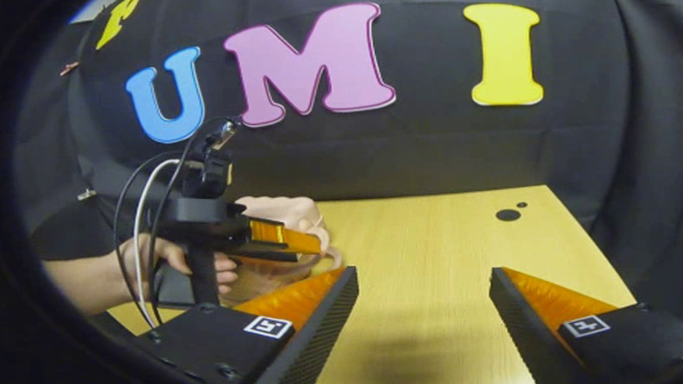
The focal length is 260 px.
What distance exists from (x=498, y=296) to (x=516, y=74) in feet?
1.692

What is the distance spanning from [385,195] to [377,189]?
3.0 cm

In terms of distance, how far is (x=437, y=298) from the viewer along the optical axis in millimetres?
354

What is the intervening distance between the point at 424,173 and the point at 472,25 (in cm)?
41.0

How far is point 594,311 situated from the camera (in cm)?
5.2

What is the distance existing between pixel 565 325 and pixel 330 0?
24.64 inches

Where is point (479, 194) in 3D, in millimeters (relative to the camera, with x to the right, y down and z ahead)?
(347, 8, 599)

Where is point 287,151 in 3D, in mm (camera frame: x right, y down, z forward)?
(-143, -111, 647)

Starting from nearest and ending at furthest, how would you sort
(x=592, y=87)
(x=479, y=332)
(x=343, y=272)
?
(x=343, y=272)
(x=479, y=332)
(x=592, y=87)

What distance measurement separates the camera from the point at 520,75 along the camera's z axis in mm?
388

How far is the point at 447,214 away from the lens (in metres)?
0.562

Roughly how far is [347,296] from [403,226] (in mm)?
459

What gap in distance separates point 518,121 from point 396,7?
39.3 centimetres

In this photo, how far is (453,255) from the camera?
1.428 feet

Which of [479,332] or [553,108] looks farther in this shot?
[553,108]

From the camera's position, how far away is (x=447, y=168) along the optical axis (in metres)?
0.579

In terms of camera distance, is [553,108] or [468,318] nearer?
[468,318]

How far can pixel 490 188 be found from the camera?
1.930 feet

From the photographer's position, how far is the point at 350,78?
49.0cm

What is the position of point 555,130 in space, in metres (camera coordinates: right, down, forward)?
(0.485, -0.168, 0.438)

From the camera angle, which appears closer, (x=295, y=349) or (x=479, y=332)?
(x=295, y=349)

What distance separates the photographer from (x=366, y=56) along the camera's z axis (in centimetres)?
45.1

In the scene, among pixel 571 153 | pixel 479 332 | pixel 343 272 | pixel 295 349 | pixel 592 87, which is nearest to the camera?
pixel 295 349
